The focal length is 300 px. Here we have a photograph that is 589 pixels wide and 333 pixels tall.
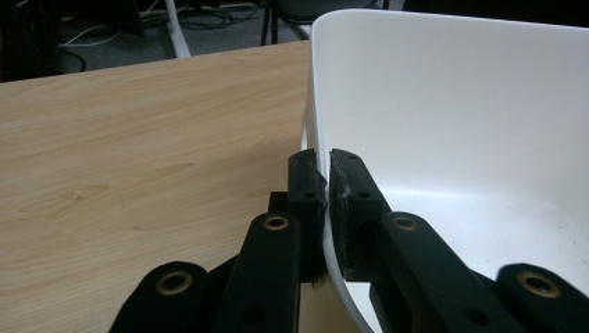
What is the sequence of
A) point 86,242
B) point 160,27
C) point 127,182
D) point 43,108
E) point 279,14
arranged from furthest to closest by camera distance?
point 160,27, point 279,14, point 43,108, point 127,182, point 86,242

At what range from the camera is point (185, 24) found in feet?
5.92

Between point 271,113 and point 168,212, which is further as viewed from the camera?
point 271,113

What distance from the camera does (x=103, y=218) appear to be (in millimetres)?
233

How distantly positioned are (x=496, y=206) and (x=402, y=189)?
0.08 metres

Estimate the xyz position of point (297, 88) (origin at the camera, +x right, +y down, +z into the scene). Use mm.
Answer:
(4, -98, 375)

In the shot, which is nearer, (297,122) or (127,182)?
(127,182)

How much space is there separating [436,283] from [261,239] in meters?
0.04

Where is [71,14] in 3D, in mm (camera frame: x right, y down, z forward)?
(-1169, -800, 1568)

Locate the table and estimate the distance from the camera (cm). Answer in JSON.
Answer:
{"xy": [127, 158], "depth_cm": 27.6}

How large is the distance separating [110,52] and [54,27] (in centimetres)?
27.7

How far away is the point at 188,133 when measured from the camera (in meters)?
0.30

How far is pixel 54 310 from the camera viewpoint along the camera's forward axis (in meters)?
0.19

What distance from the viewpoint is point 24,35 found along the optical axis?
3.647ft

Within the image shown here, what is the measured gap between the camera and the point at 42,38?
4.365 feet

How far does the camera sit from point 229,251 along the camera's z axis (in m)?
0.22

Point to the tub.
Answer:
(450, 113)

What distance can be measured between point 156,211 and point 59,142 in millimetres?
134

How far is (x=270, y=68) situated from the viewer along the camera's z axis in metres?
0.40
